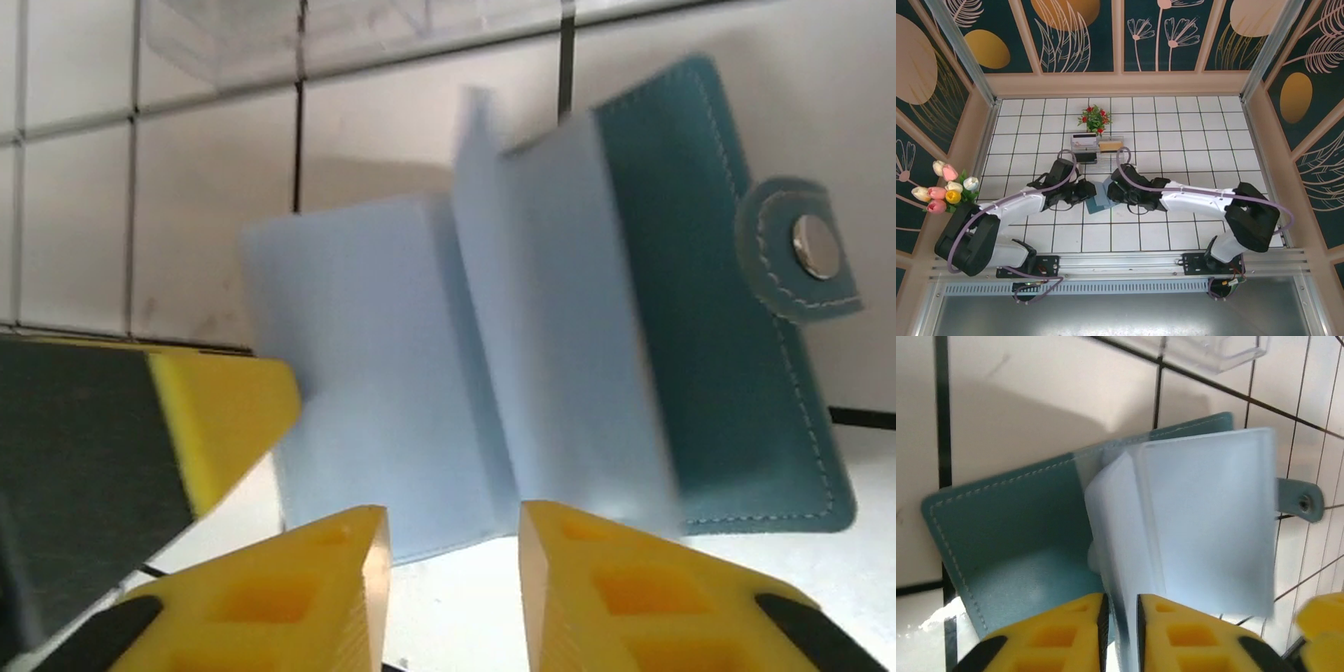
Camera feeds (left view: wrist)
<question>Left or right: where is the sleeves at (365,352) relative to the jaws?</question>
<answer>left</answer>
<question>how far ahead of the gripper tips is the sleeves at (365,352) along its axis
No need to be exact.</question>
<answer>0.08 m</answer>
